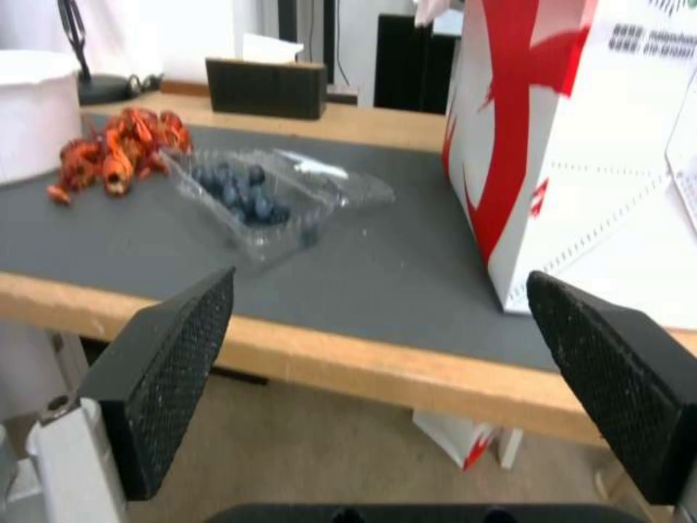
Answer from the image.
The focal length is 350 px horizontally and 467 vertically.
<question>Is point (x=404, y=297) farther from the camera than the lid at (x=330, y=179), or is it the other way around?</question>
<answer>My answer is the lid at (x=330, y=179).</answer>
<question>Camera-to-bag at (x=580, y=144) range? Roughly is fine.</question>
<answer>It's about 242 mm away.</answer>
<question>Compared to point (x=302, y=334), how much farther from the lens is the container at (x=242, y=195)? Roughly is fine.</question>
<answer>The container at (x=242, y=195) is 112 mm farther back.</answer>
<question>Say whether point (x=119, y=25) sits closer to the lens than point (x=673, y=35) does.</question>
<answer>No</answer>
